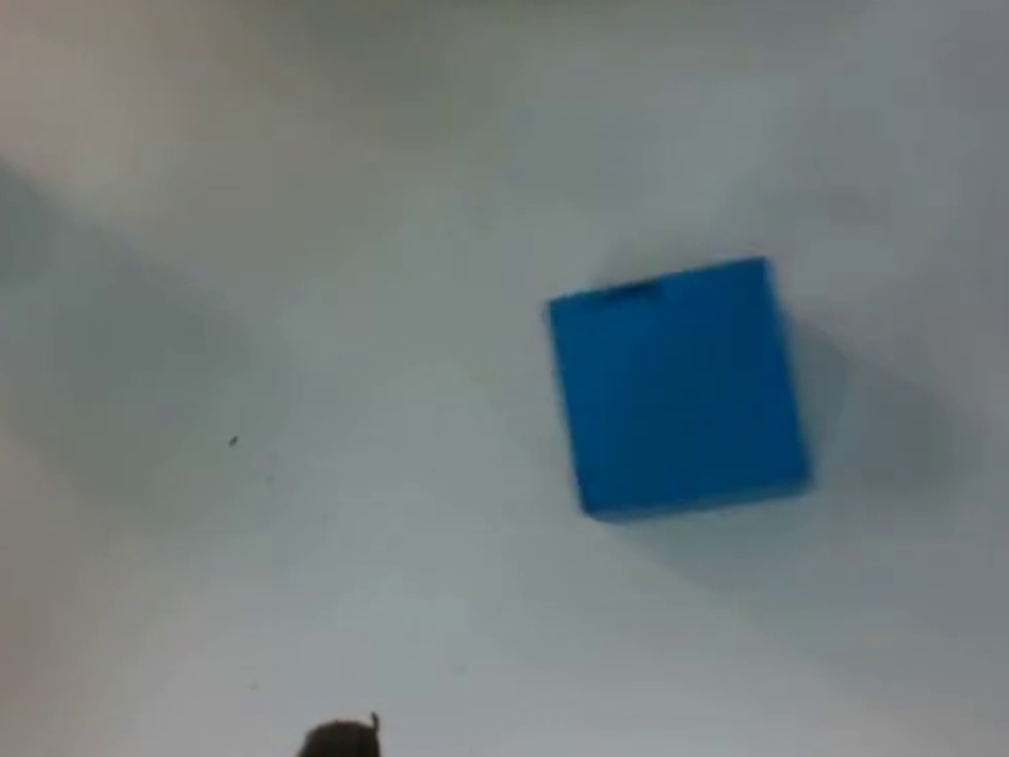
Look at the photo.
### Let's figure out how wide the blue cube is.
around 1.9 inches

### How far away does the blue cube sit from the point where this was shot?
around 10.5 inches

